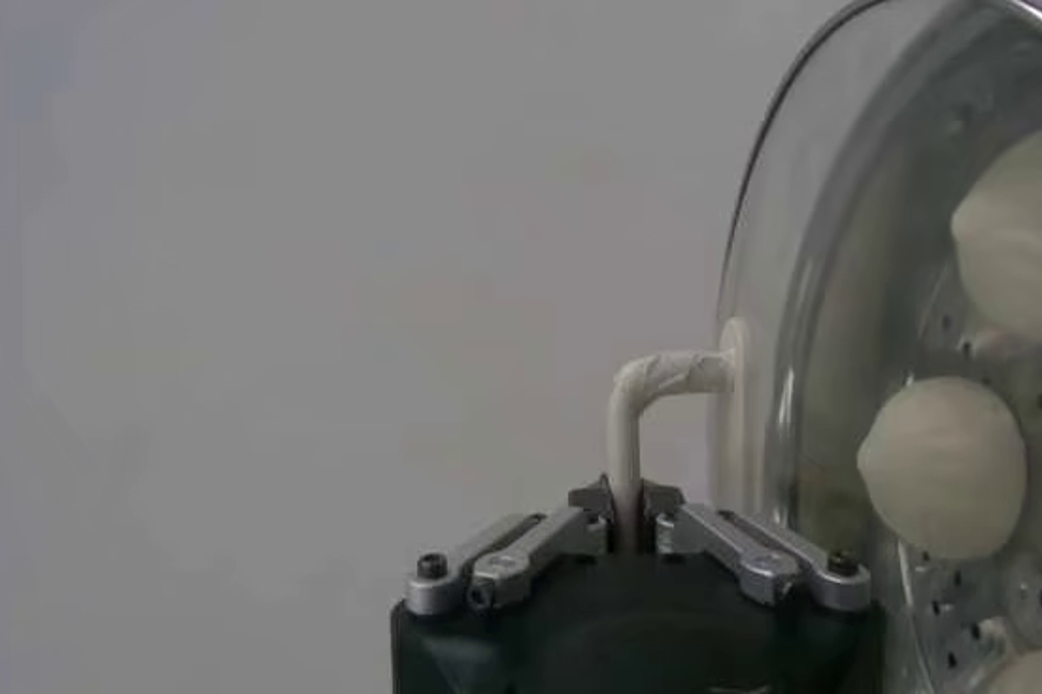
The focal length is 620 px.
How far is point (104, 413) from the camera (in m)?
0.489
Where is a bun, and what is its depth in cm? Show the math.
Pixel: (942, 466)
Edge pixels: (941, 378), (941, 559)
Span in pixels = 559 - 378 = 181 px
Real span ~ 7.5 cm
Distance from the camera = focal length * real span / span in pixels = 620 * 7.5 / 181 = 25.7 cm
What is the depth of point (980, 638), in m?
0.270
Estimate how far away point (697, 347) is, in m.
0.529
